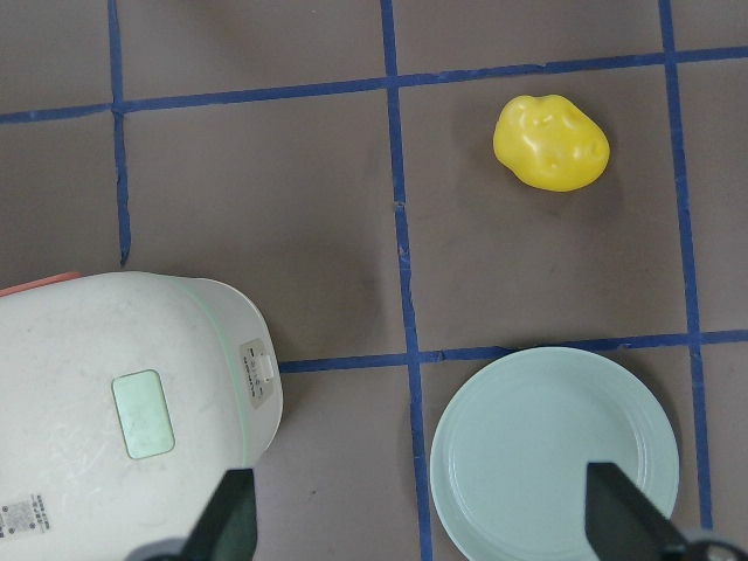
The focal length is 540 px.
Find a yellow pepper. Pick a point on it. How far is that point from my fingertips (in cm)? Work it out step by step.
Where the fingertips would meet: at (417, 480), depth ~ 16.0 cm
Yellow pepper: at (552, 142), depth ~ 41.8 cm
Forward = object depth - fingertip depth = 41.8 - 16.0 = 25.8 cm
Right of the fingertips ~ 12.2 cm
Down from the fingertips ~ -16.5 cm
Total distance = sqrt(forward**2 + right**2 + down**2) = sqrt(25.8**2 + 12.2**2 + (-16.5)**2) = 33.0 cm
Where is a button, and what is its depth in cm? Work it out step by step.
Position in the image: (142, 414)
Edge pixels: (133, 373), (153, 455)
Size in pixels = sqrt((153 - 133)**2 + (455 - 373)**2) = 84 px
Actual size ~ 4.5 cm
Depth = focal length * actual size / size in pixels = 540 * 4.5 / 84 = 28.9 cm
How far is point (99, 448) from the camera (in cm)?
28.6
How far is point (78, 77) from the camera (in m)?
0.48
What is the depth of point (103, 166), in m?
0.48
